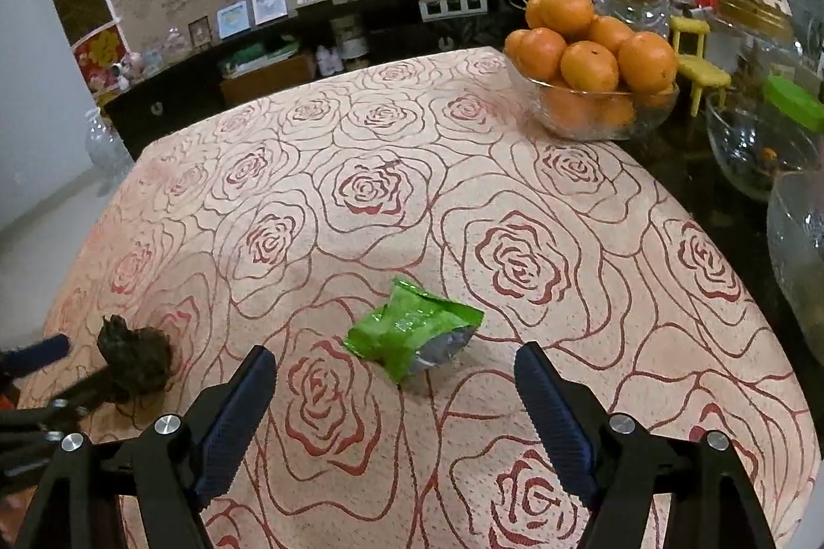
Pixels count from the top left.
The 3D distance between the green wrapper located at x=416, y=331 and the rose-patterned cloth located at x=380, y=510 comes to 9 cm.
Width-wise, the green wrapper located at x=416, y=331 comes in at 5 cm.
The photo places the green wrapper located at x=416, y=331 at a depth of 18 cm.
From the viewpoint of this photo, the rose-patterned cloth located at x=380, y=510 is 14 cm away.
